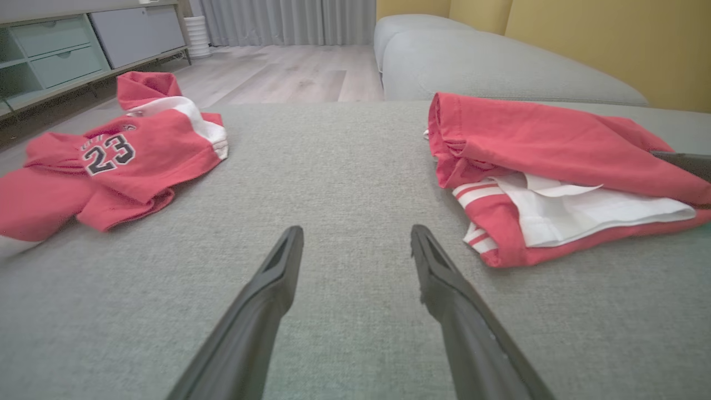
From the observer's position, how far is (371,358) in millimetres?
131

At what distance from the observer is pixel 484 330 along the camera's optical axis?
63 mm

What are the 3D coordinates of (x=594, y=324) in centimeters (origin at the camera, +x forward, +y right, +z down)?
(13.8, 12.6, 5.9)

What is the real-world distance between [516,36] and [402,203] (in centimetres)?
149.0

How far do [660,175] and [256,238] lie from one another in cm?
27.9

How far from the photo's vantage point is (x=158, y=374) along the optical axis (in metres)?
0.128

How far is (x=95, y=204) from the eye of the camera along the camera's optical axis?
19.0 cm

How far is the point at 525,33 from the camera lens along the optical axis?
1160 mm

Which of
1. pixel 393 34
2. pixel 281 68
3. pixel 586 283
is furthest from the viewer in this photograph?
pixel 281 68

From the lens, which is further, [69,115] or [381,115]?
[69,115]

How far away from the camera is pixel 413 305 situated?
0.148 metres

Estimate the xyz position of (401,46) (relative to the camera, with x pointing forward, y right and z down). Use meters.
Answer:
(1.048, 0.180, -0.646)

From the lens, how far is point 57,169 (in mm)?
207

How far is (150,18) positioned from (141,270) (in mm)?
2665

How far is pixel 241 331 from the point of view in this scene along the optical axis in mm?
63

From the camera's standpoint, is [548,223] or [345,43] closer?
[548,223]

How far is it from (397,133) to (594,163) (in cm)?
17.0

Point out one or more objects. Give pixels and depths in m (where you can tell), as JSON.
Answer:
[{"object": "low cabinet", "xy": [55, 50]}, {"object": "jersey", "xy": [111, 161], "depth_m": 0.206}, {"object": "garment", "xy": [555, 144], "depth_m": 0.198}]
